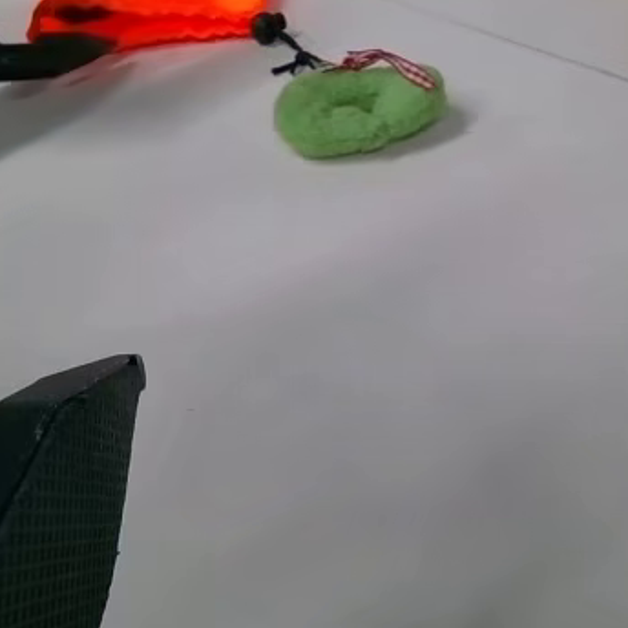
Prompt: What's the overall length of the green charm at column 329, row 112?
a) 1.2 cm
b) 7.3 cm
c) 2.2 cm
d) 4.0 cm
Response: b)

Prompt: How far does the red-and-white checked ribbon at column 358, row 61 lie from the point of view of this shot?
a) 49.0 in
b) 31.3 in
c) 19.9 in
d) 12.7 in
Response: d)

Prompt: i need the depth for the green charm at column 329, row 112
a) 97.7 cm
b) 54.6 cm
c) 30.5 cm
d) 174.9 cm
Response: c)

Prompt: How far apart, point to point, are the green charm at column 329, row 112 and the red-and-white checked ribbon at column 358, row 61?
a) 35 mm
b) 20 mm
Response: a)

